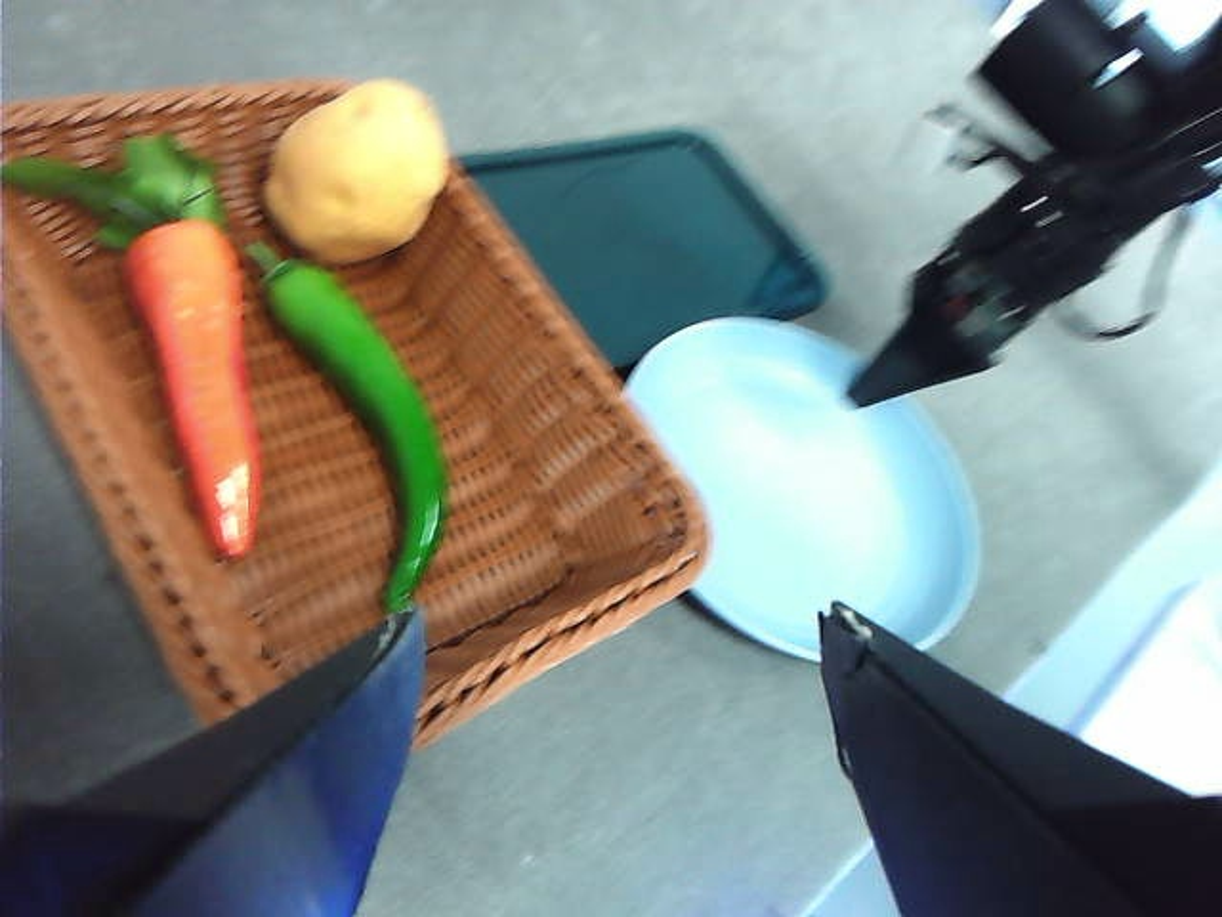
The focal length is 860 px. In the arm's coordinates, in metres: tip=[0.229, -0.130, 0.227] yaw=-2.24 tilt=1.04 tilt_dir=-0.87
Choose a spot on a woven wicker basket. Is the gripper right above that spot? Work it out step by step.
Woven wicker basket: pixel (575, 480)
Where the gripper would land: (418, 908)
Gap right in the image ≈ 0.039 m
Gap up in the image ≈ 0.163 m
Image right, in the arm's axes = (cos(yaw), sin(yaw)) = (cos(-2.24), sin(-2.24)) = (-0.620, -0.784)
Image up, in the arm's axes = (-sin(yaw), cos(yaw)) = (0.784, -0.620)
Move = gap right × image right + gap up × image up = 0.039 × (-0.620, -0.784) + 0.163 × (0.784, -0.620) = (0.104, -0.132) m
Target = tip + move = (0.229, -0.130) + (0.104, -0.132) = (0.333, -0.262) m
Distance to move = √(0.104² + (-0.132)²) = 0.168 m
Lined up (within 0.02 m)? 0.168 ≥ 0.02, so no
